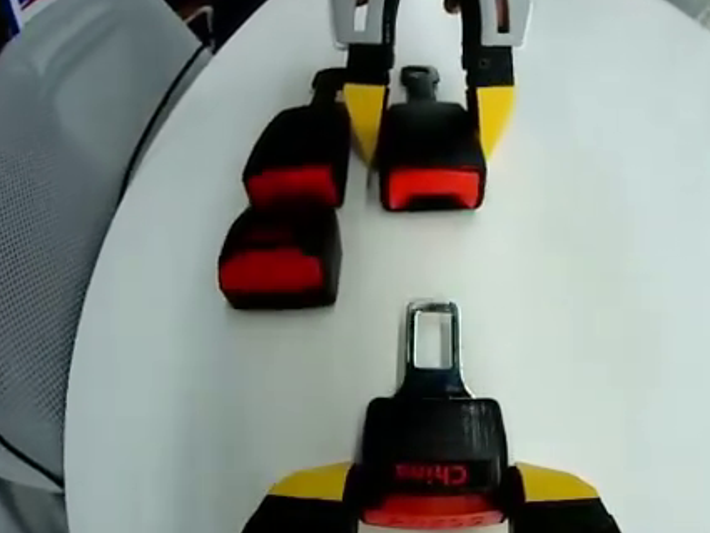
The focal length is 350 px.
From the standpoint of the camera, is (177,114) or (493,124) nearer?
(493,124)

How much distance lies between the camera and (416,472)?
9.8 centimetres

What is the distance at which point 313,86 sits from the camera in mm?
252

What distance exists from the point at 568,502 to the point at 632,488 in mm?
83

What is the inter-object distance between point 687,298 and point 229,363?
0.812 feet

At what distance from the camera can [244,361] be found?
15.4cm

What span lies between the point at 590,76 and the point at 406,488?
0.364 m

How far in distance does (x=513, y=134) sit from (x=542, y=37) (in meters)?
0.216

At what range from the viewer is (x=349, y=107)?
0.178 m

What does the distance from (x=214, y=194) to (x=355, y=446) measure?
0.555ft

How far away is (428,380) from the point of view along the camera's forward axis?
0.436 ft

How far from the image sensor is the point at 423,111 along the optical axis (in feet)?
0.612

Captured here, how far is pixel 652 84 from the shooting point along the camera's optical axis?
0.248 m

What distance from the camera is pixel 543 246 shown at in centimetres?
16.3

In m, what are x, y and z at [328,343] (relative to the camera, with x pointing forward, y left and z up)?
(0.153, 0.012, -0.033)

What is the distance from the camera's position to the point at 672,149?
19.4 centimetres

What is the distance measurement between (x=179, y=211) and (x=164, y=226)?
1.4cm

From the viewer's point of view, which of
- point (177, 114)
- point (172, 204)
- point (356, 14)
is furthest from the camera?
point (177, 114)

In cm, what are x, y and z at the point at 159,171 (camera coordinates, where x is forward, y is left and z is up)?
(23.9, 15.4, 7.5)

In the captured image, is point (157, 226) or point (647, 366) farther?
point (157, 226)

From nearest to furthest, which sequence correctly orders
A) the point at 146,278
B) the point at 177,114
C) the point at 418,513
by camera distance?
1. the point at 418,513
2. the point at 146,278
3. the point at 177,114

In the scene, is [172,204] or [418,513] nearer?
[418,513]

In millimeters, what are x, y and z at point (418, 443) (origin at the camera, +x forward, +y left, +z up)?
(104, -19, -58)
